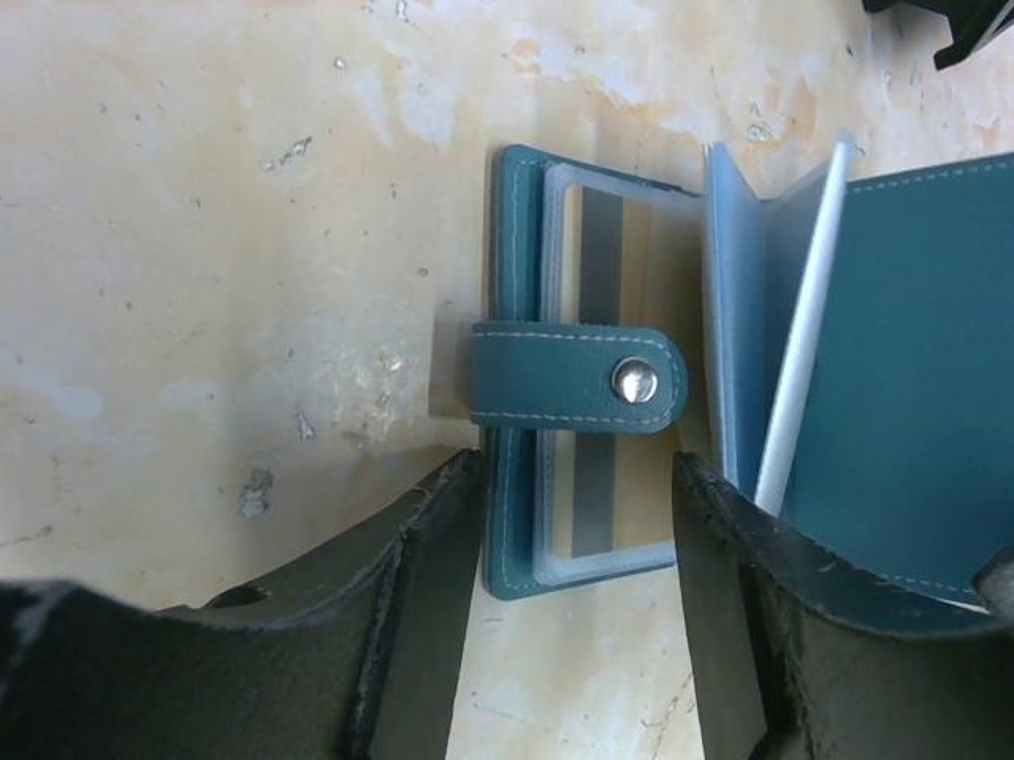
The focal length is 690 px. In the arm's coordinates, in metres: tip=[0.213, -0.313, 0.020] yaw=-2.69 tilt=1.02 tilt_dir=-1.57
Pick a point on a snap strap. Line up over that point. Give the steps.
Snap strap: pixel (569, 377)
Going straight down, the gripper lands at: (558, 466)
Gap right in the picture ≈ -0.006 m
Gap up in the picture ≈ 0.020 m
Picture right, in the arm's axes = (cos(yaw), sin(yaw)) = (cos(-2.69), sin(-2.69)) = (-0.900, -0.436)
Picture up, in the arm's axes = (-sin(yaw), cos(yaw)) = (0.436, -0.900)
Move = gap right · picture right + gap up · picture up = -0.006 · (-0.900, -0.436) + 0.020 · (0.436, -0.900) = (0.014, -0.015) m
Target = tip + move = (0.213, -0.313) + (0.014, -0.015) = (0.227, -0.328) m
Distance to move = √(0.014² + (-0.015)²) = 0.021 m
Lined up already (within 0.02 m)? 0.021 ≥ 0.02, so no
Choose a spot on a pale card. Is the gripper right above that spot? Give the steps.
Pale card: pixel (811, 315)
Going straight down, the gripper lands at: (558, 466)
Gap right in the picture ≈ 0.056 m
Gap up in the picture ≈ 0.035 m
Picture right, in the arm's axes = (cos(yaw), sin(yaw)) = (cos(-2.69), sin(-2.69)) = (-0.900, -0.436)
Picture up, in the arm's axes = (-sin(yaw), cos(yaw)) = (0.436, -0.900)
Move = gap right · picture right + gap up · picture up = 0.056 · (-0.900, -0.436) + 0.035 · (0.436, -0.900) = (-0.035, -0.056) m
Target = tip + move = (0.213, -0.313) + (-0.035, -0.056) = (0.178, -0.369) m
Distance to move = √((-0.035)² + (-0.056)²) = 0.066 m
Lined up (within 0.02 m)? 0.066 ≥ 0.02, so no
